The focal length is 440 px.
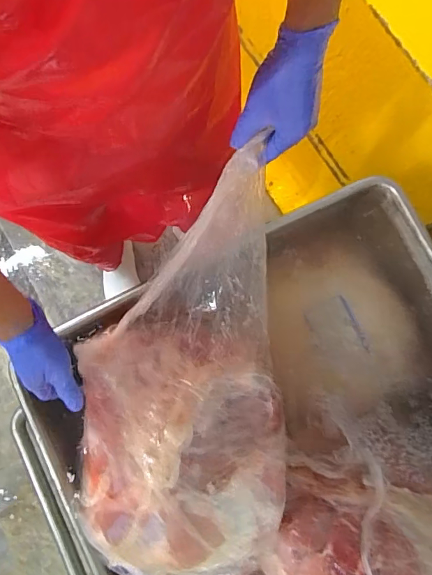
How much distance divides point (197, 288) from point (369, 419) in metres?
0.33

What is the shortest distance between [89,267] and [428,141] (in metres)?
0.96

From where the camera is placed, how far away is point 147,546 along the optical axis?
1.757 ft

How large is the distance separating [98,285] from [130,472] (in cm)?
87.9

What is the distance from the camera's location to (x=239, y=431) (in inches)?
22.36

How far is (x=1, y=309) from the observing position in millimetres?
447

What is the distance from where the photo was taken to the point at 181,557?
1.748 feet

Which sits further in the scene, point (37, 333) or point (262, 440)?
point (262, 440)

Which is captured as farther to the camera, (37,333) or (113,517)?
(113,517)

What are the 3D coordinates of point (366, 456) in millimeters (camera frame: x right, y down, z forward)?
(220, 250, 651)

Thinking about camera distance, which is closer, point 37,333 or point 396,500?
point 37,333

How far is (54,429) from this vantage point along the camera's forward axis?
0.64m

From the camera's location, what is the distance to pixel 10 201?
55.7 cm

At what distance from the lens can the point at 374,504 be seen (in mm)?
601

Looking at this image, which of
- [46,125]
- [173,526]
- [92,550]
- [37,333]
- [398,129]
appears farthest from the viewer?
[398,129]

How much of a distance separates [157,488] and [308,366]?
0.994ft

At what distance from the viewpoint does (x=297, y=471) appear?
661mm

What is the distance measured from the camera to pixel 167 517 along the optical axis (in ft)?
1.73

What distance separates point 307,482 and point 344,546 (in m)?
0.10

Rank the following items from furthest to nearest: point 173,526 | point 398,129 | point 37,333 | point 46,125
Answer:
point 398,129 > point 173,526 > point 37,333 > point 46,125

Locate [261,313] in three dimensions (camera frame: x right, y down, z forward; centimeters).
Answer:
(5.7, 3.4, 56.6)

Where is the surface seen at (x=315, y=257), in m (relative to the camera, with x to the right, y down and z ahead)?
(0.156, -0.047, 0.706)

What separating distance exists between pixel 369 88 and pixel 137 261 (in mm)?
762
